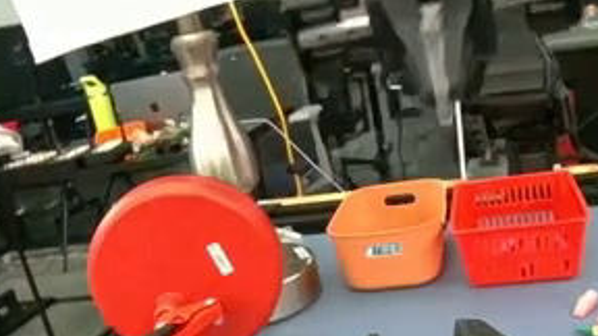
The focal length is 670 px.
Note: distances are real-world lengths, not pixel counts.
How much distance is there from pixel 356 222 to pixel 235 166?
156 mm

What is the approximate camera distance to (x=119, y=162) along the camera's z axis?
2.052 m

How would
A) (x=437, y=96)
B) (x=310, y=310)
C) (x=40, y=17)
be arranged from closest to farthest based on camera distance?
(x=437, y=96) < (x=40, y=17) < (x=310, y=310)

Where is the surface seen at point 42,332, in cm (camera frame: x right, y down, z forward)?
(-105.6, 68.6, 278.4)

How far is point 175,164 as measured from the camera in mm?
2008

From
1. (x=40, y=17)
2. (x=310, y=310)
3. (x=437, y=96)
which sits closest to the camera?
(x=437, y=96)

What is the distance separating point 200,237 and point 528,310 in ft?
0.843

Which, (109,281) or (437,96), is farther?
(109,281)

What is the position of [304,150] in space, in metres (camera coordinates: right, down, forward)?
(0.026, -0.068, 2.860)

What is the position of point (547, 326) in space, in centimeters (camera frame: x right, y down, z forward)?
(18.2, 11.6, 47.3)

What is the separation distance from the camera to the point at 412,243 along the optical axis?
573 mm

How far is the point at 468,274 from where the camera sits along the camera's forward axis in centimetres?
55.7

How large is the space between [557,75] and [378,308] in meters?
0.310

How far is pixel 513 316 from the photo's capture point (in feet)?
1.631

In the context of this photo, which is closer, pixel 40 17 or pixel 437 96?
pixel 437 96

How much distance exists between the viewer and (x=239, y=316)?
0.510m

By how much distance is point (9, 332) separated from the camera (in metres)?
2.860

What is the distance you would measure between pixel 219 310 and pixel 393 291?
0.182 m

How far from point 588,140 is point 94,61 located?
6.181 ft

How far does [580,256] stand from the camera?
0.532 m

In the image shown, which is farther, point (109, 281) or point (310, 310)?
point (310, 310)

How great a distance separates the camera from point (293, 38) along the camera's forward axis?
0.439m

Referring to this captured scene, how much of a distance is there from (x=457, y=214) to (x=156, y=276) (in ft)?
0.901
